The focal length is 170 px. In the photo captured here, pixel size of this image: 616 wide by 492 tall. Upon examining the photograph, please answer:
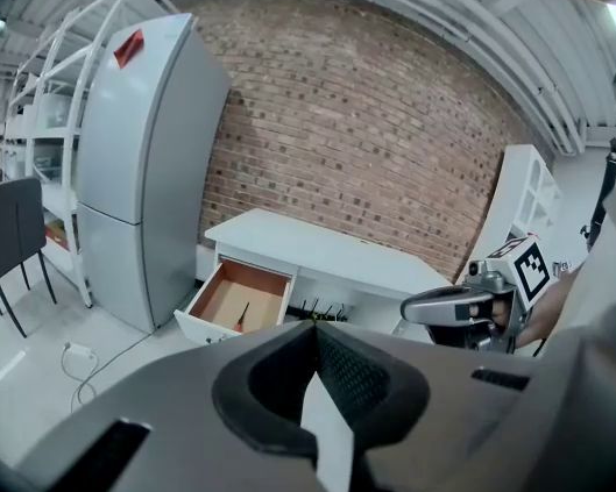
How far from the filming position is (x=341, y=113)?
913mm

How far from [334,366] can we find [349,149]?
1.156m

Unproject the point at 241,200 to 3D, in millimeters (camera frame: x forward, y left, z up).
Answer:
(1104, 440, 297)

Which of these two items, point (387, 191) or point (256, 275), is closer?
point (256, 275)

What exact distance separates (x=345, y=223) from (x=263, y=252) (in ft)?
2.388

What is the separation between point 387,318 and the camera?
2.681 ft

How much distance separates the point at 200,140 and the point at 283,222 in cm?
66.6

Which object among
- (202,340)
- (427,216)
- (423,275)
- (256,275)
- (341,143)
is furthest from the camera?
(427,216)

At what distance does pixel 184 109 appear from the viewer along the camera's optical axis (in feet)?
1.859

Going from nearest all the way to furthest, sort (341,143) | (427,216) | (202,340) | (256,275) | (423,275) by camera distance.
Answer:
(202,340)
(256,275)
(423,275)
(341,143)
(427,216)

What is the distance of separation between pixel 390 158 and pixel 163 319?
69.32 inches

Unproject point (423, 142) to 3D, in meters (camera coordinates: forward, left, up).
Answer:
(0.955, -0.787, 0.705)

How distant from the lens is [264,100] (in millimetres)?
884

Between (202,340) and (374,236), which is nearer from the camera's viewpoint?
(202,340)

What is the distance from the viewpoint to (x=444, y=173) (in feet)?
3.357

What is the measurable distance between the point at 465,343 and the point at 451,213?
1.357 meters

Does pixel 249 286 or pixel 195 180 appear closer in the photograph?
pixel 249 286

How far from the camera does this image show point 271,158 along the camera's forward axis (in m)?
1.015

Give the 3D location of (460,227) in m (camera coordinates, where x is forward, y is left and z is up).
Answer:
(1.160, -1.249, 0.139)

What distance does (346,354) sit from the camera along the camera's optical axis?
7.4 centimetres

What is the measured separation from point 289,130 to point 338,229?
2.340 feet

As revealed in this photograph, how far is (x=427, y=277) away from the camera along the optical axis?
2.732ft

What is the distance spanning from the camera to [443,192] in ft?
3.513
